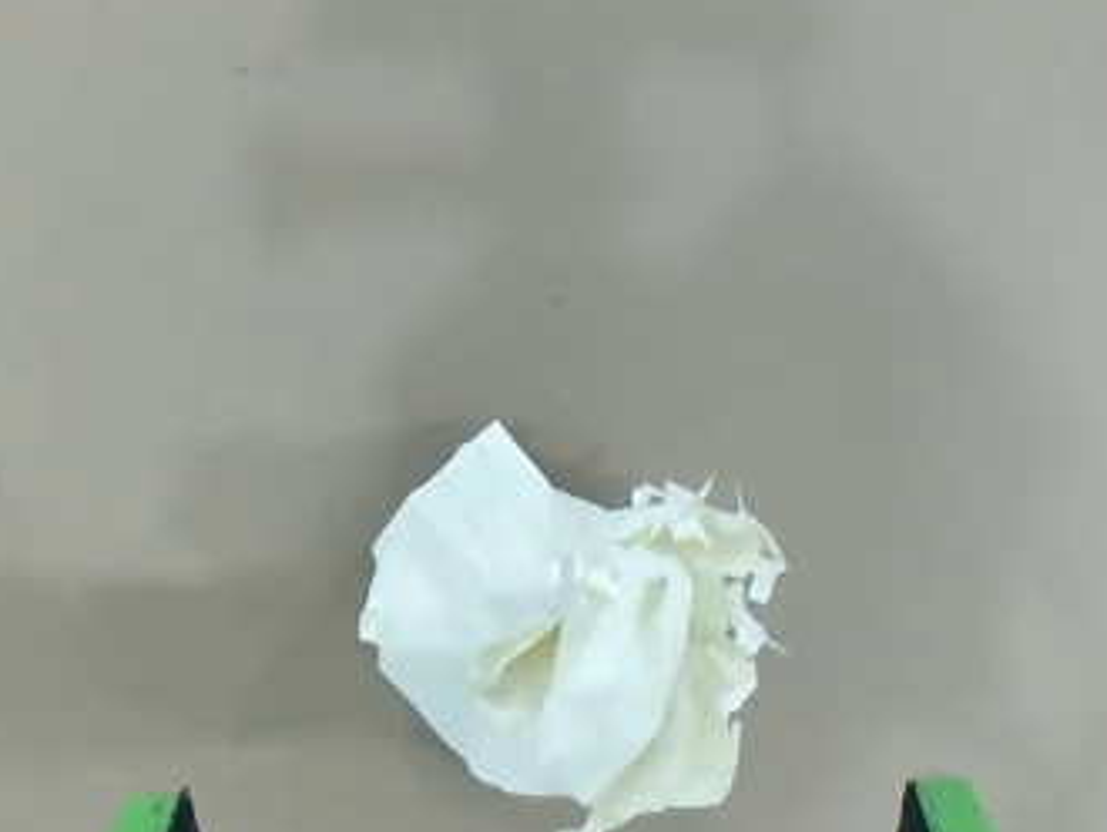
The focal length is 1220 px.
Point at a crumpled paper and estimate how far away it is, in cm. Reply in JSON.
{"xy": [571, 659], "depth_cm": 15.7}
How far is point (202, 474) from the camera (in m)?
0.191
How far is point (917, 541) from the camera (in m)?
0.200
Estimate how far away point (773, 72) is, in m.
0.182
